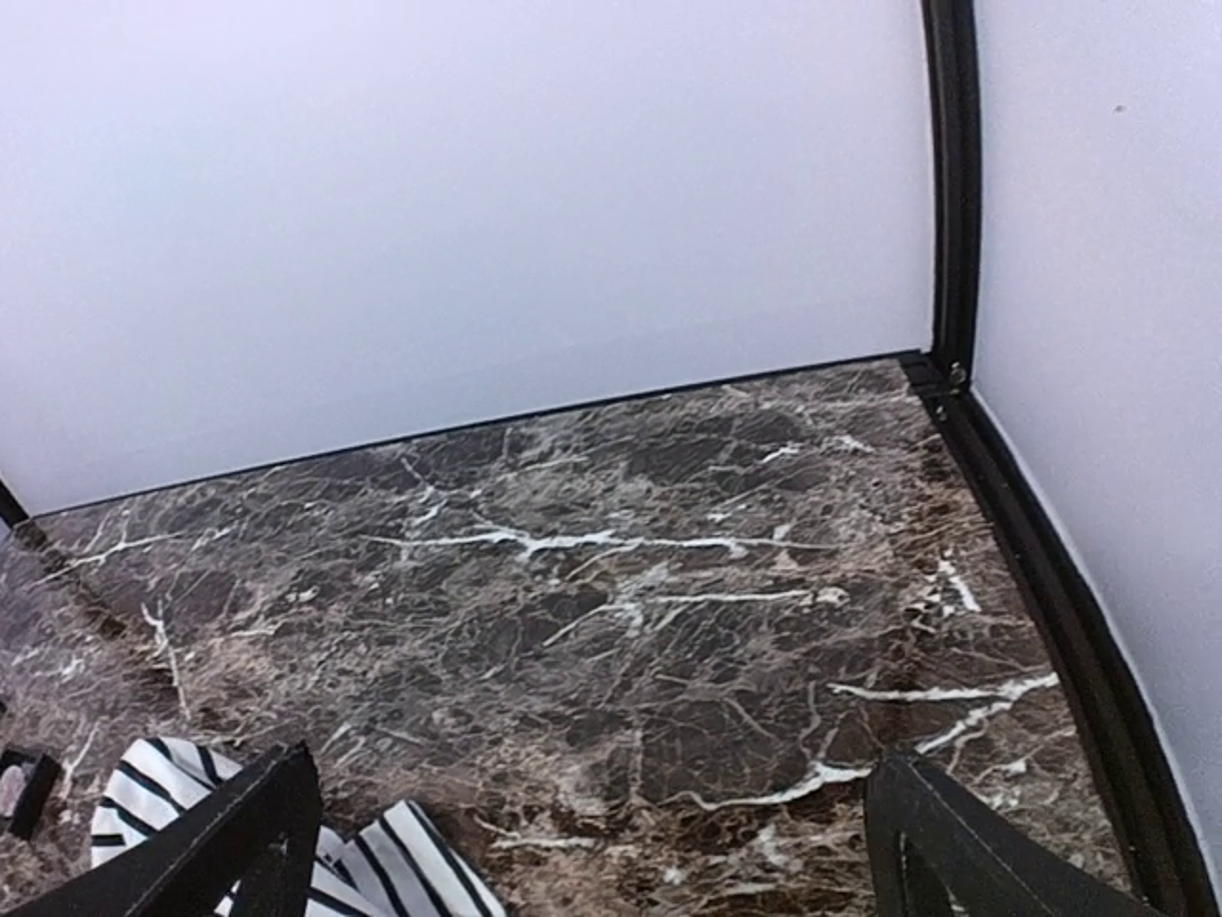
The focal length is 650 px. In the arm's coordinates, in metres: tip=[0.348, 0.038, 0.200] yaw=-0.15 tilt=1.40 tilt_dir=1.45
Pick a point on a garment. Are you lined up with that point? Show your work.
Garment: at (396, 870)
Where the gripper would land if lowered straight down: below the picture
Error right in the picture ~ -0.136 m
Error up in the picture ~ 0.053 m
Picture right, in the arm's axes = (cos(yaw), sin(yaw)) = (cos(-0.15), sin(-0.15)) = (0.989, -0.149)
Picture up, in the arm's axes = (-sin(yaw), cos(yaw)) = (0.149, 0.989)
Move = error right * picture right + error up * picture up = -0.136 * (0.989, -0.149) + 0.053 * (0.149, 0.989) = (-0.127, 0.073) m
New position = tip + move = (0.348, 0.038) + (-0.127, 0.073) = (0.221, 0.111) m
Length of the move = sqrt((-0.127)**2 + 0.073**2) = 0.146 m
Lined up (within 0.02 m)? 0.146 >= 0.02, so no
